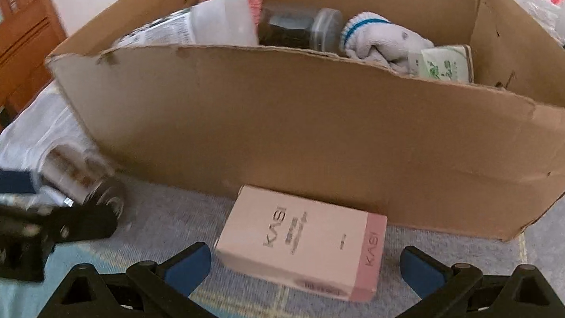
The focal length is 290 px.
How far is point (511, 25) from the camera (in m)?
0.164
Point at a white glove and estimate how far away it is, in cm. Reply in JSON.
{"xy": [380, 44], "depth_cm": 22.0}
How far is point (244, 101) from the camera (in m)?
0.103
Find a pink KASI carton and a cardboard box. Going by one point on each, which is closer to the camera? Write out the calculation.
Pink KASI carton: at (305, 244), depth ~ 13.4 cm
Cardboard box: at (316, 129), depth ~ 10.8 cm
Comparison: 10.8 < 13.4
Closer: cardboard box
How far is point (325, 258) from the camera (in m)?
0.130
